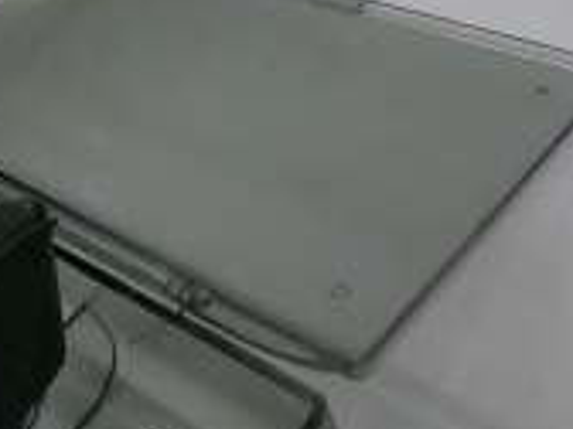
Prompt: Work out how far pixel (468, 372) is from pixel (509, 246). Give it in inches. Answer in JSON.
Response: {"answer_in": 1.3}

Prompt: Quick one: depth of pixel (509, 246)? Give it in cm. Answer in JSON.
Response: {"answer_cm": 16.5}

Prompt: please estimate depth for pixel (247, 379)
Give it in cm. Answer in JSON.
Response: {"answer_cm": 16.0}

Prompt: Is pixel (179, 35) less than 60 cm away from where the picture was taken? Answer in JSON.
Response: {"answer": true}

